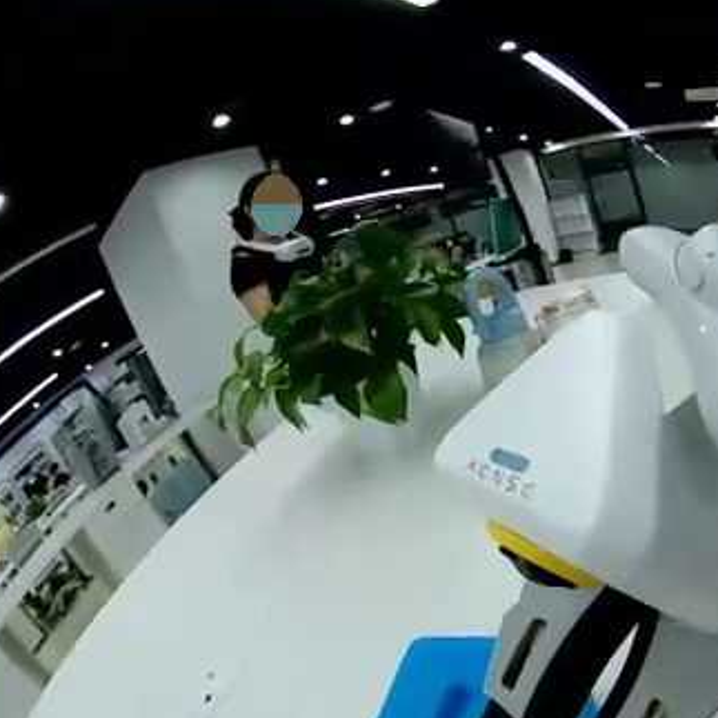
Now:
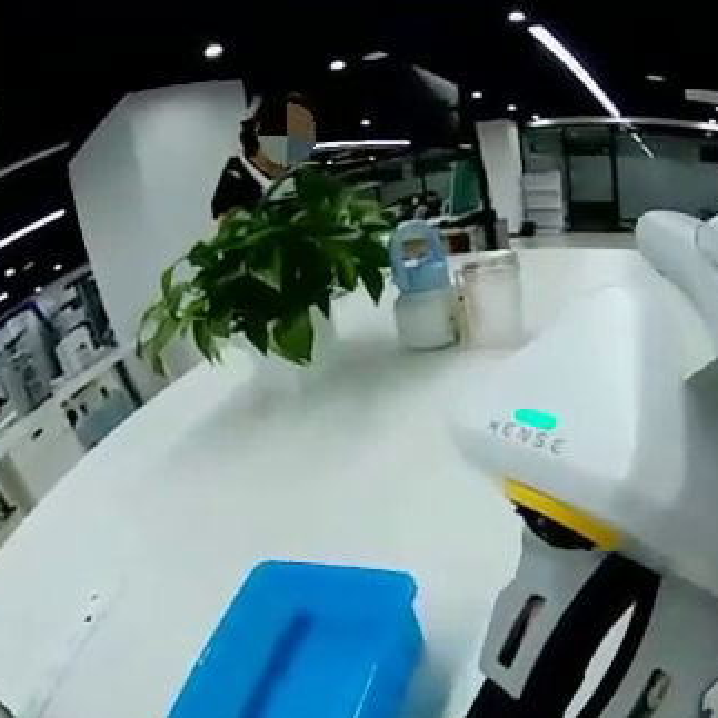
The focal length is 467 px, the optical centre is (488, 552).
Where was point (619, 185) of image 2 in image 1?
[643, 198]
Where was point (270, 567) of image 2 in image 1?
[423, 643]
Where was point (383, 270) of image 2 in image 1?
[461, 320]
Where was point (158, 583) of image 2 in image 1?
[284, 659]
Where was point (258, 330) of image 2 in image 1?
[348, 393]
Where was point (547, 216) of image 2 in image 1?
[581, 241]
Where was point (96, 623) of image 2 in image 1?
[218, 703]
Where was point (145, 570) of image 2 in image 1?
[265, 646]
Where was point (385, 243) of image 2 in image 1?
[460, 294]
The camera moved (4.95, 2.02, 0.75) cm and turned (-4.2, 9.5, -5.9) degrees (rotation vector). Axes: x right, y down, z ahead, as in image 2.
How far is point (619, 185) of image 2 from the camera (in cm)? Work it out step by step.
In image 1: (643, 198)
Lens distortion: too large to triangulate
Estimated depth ≈ 393.1 cm
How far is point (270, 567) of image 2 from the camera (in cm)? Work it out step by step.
In image 1: (423, 643)
Lens distortion: too large to triangulate
Estimated depth ≈ 28.7 cm
